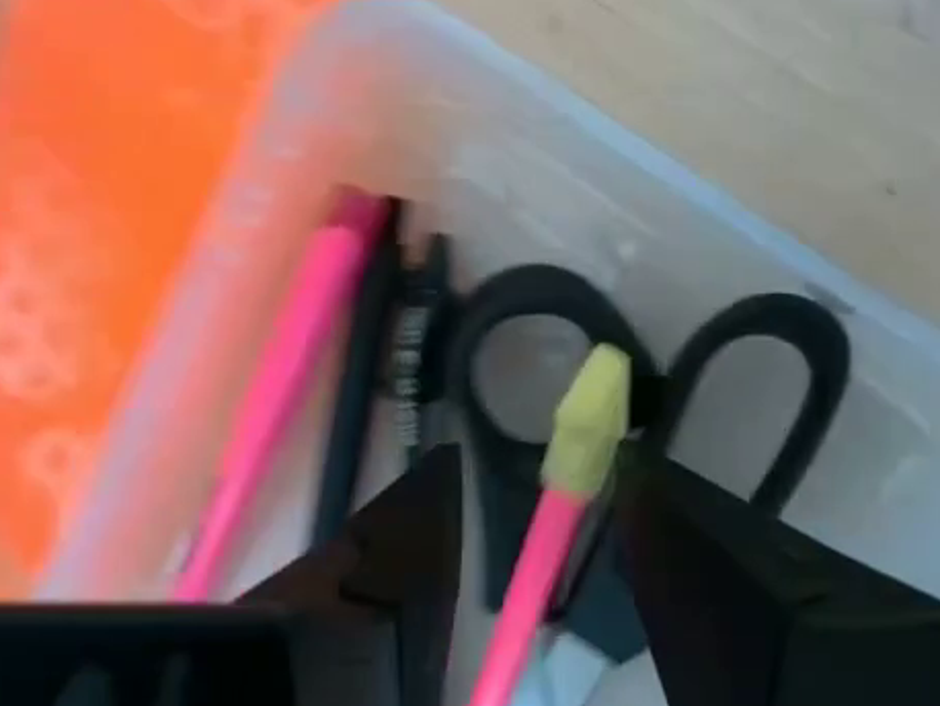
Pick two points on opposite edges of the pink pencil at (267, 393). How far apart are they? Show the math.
Real span ~ 1.2 cm
Edge pixels: (250, 385), (298, 407)
Span in pixels = sqrt((298 - 250)**2 + (407 - 385)**2) = 53 px
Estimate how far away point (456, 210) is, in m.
0.138
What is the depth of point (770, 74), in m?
0.114
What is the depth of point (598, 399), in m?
0.107
